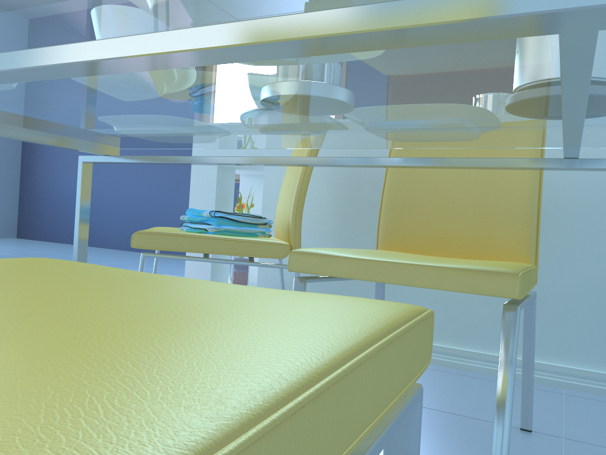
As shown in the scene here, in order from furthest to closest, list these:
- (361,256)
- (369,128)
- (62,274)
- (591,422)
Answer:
(591,422)
(361,256)
(369,128)
(62,274)

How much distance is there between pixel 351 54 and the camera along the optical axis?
0.45m

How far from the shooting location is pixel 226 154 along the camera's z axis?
2.05 meters

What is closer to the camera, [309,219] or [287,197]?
[287,197]

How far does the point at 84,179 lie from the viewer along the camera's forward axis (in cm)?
129

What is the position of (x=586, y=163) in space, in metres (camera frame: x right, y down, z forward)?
(0.43, -0.10, 0.79)

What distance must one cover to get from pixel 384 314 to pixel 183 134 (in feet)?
2.53

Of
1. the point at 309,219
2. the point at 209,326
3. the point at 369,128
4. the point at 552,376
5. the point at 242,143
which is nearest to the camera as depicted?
the point at 209,326

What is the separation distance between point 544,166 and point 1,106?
33.5 inches

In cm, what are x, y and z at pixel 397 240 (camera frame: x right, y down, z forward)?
(22, 3, 124)

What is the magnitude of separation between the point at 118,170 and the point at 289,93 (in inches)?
199

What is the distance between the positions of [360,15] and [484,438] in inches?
41.2

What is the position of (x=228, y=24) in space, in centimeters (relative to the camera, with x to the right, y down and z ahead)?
(-5, -13, 33)

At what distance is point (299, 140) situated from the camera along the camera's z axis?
3.16 ft

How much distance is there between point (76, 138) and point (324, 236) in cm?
93

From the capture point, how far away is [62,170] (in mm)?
5673

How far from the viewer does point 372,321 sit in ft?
0.94

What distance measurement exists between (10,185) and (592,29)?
6.60 meters

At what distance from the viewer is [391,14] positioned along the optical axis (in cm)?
28

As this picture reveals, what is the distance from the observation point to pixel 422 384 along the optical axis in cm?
145

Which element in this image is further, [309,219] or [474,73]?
[309,219]

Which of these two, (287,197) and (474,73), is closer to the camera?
(474,73)

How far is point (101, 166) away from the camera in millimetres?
5409
